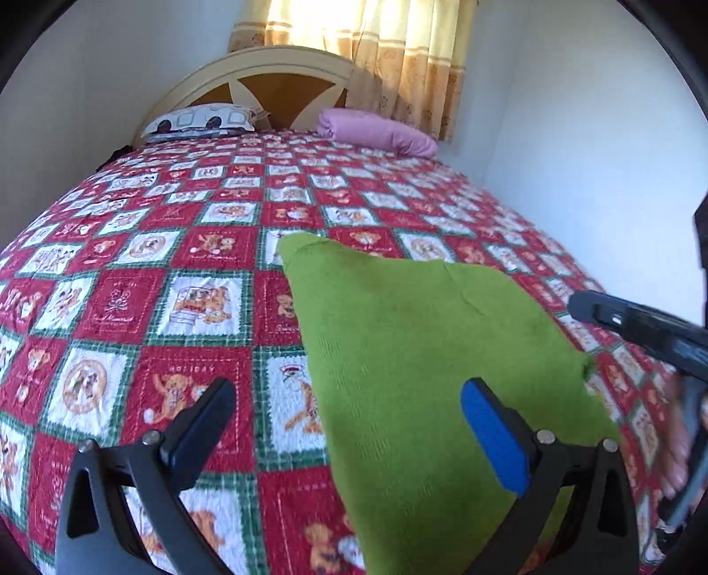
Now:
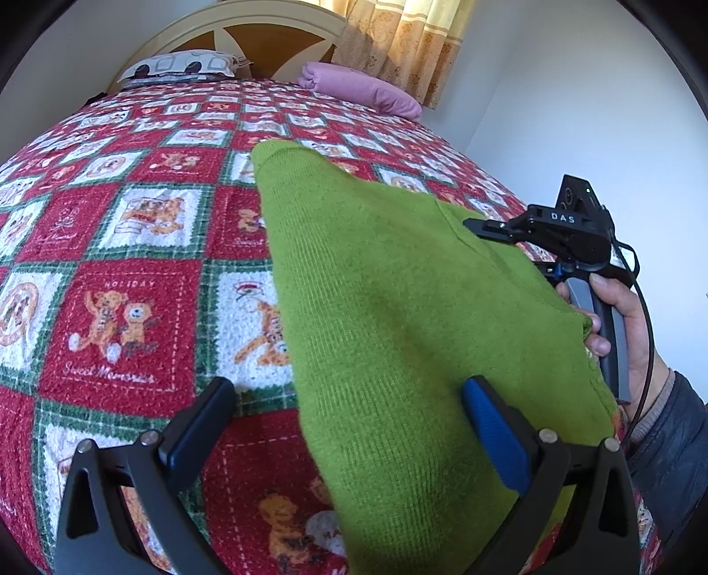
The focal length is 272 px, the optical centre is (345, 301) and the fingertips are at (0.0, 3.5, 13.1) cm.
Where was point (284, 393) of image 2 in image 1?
[324, 454]
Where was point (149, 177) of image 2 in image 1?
[192, 263]
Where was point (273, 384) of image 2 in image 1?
[316, 447]
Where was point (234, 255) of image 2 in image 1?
[278, 341]
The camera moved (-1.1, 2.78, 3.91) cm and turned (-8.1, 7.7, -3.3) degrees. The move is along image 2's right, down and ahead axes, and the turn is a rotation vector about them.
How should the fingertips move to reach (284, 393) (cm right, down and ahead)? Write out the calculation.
In image 1: (324, 454)
Lens distortion: too large to triangulate
Depth ≈ 11.3 cm
Right of the camera ≈ -2.7 cm
Down from the camera ≈ 4.1 cm
From the fingertips = (right, down, depth) - fingertips = (-2.7, 4.1, 11.3) - (0.0, 3.5, 13.1) = (-2.7, 0.6, -1.8) cm
Between the fingers? maybe
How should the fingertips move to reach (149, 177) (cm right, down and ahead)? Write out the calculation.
In image 1: (192, 263)
Lens distortion: too large to triangulate
Depth ≈ 18.0 cm
Right of the camera ≈ -17.8 cm
Down from the camera ≈ -11.3 cm
From the fingertips = (right, down, depth) - fingertips = (-17.8, -11.3, 18.0) - (0.0, 3.5, 13.1) = (-17.8, -14.8, 4.9) cm
Between the fingers? no
